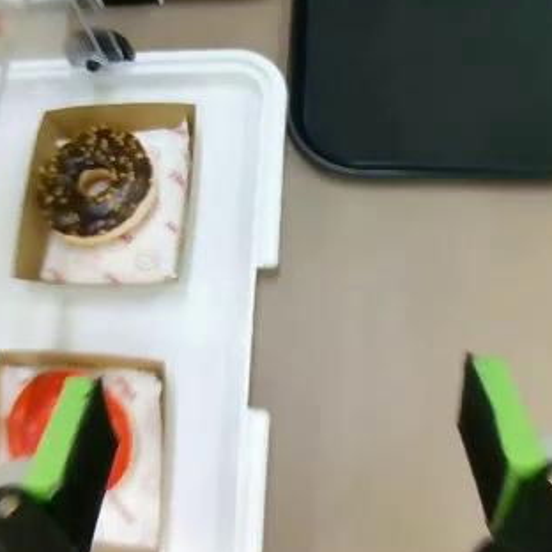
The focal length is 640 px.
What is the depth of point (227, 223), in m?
0.48
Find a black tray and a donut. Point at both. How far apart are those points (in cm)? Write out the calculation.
Black tray: at (441, 53), depth: about 51.6 cm
Donut: at (96, 186), depth: about 48.3 cm
Offset across the image: about 30.4 cm
Depth offset = 51.6 - 48.3 = 3.3 cm
Straight-line distance = sqrt(offset across the image^2 + depth offset^2) = sqrt(30.4^2 + 3.3^2) = 30.6 cm
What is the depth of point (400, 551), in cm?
38.6
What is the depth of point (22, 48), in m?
0.58
